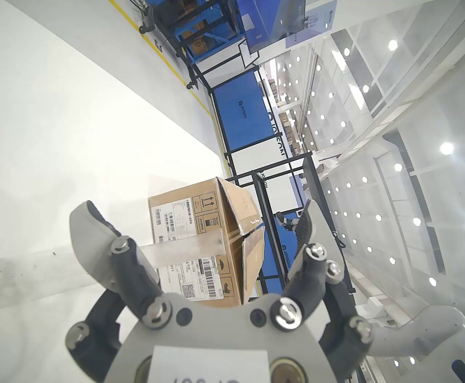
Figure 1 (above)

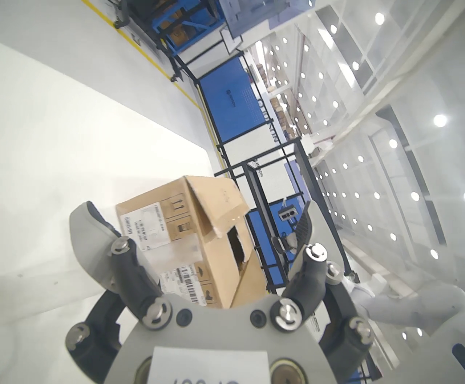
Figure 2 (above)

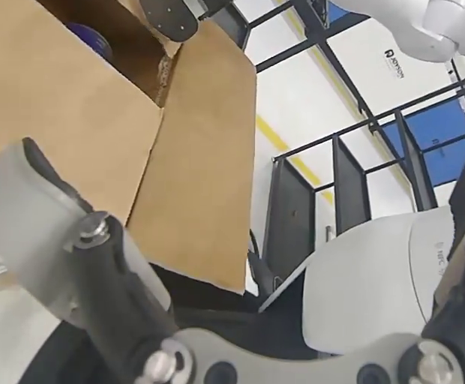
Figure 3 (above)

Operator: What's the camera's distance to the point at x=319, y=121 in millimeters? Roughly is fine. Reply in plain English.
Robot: Looks like 2819 millimetres.
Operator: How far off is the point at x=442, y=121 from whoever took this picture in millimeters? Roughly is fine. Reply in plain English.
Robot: 3294 millimetres or so.
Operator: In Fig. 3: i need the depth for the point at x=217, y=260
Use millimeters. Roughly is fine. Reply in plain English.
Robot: 305 millimetres or so.
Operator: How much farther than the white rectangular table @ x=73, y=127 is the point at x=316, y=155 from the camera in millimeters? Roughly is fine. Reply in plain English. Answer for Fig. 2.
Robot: 5340 millimetres farther.
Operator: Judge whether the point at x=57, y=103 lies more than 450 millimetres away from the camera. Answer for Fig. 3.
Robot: Nope
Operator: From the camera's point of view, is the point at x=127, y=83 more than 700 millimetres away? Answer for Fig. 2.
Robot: Yep
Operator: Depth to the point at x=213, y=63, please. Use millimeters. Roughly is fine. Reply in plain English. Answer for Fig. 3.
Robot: Roughly 389 millimetres from the viewpoint.
